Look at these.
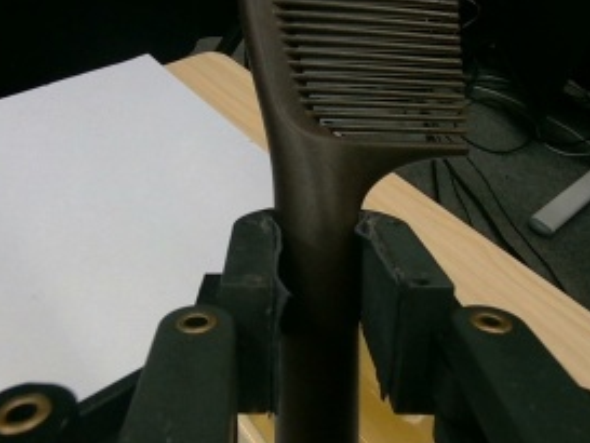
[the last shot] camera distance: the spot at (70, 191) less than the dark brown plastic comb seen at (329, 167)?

no

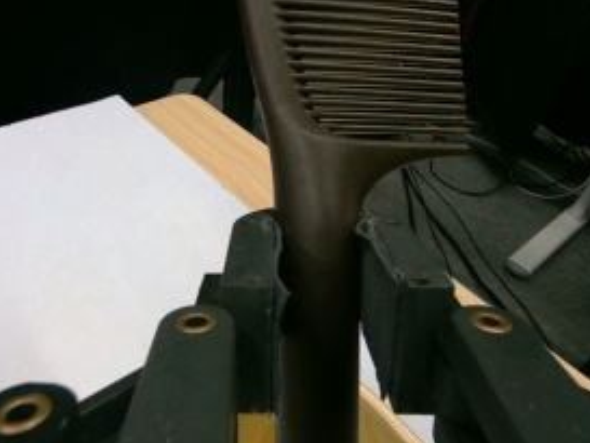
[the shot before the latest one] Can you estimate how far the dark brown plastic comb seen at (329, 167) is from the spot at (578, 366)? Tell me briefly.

~0.331 m

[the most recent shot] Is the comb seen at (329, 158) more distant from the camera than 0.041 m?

yes

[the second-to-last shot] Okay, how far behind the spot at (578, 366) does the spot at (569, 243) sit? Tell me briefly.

It's 0.997 m farther away.

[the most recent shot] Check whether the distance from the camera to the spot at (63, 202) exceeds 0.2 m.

yes

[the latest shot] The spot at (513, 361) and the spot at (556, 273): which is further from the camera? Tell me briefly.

The spot at (556, 273) is deeper.

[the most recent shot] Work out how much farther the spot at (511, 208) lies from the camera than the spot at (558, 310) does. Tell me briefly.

I'd say 0.309 m.

